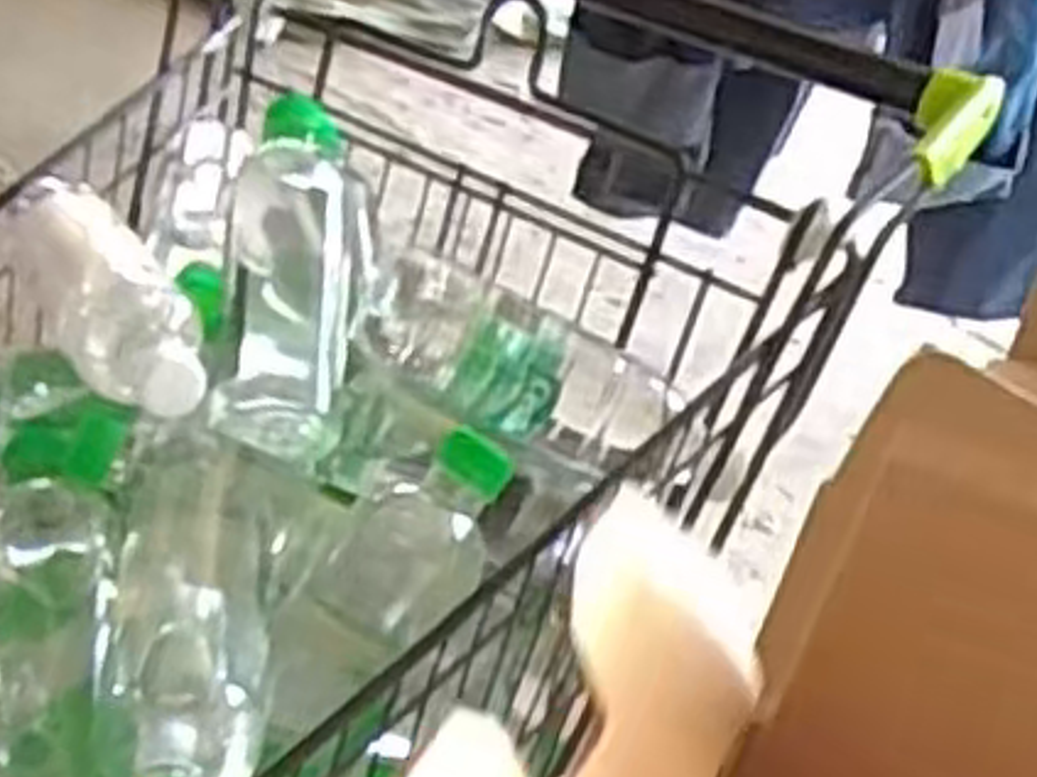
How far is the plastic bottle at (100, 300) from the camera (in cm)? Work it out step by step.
Edge pixels: (17, 204), (197, 407)
Actual size ≈ 13.6 cm
Size in pixels = sqrt((197 - 17)^2 + (407 - 204)^2) = 271 px
Focal length ≈ 1470 px
Distance from the camera = focal length * actual size / size in pixels = 1470 * 13.6 / 271 = 73.8 cm
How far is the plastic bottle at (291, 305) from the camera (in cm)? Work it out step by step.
Edge pixels: (315, 100), (277, 461)
Actual size ≈ 19.1 cm
Size in pixels = sqrt((315 - 277)^2 + (461 - 100)^2) = 363 px
Distance from the camera = focal length * actual size / size in pixels = 1470 * 19.1 / 363 = 77.3 cm
